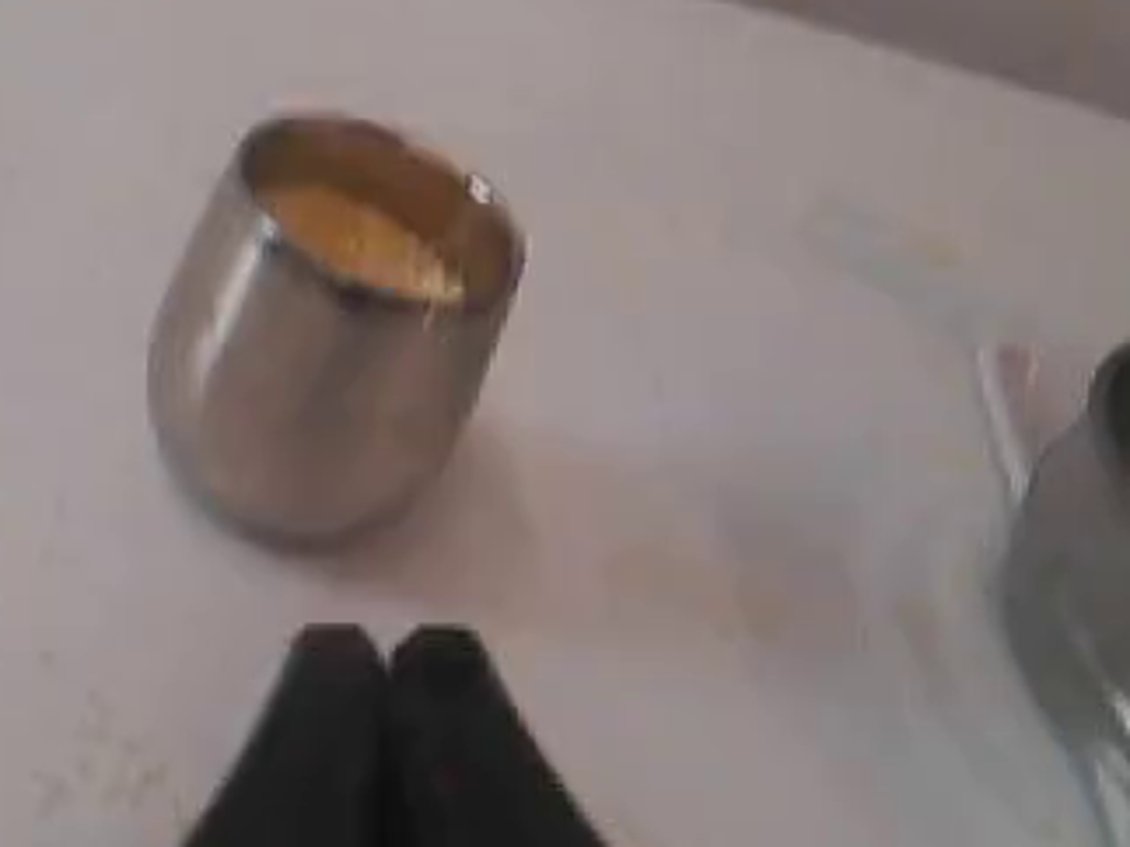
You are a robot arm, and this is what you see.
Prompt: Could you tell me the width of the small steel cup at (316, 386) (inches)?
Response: I'd estimate 3 inches.

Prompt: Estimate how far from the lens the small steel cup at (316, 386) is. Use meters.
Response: The small steel cup at (316, 386) sits about 0.35 meters away.

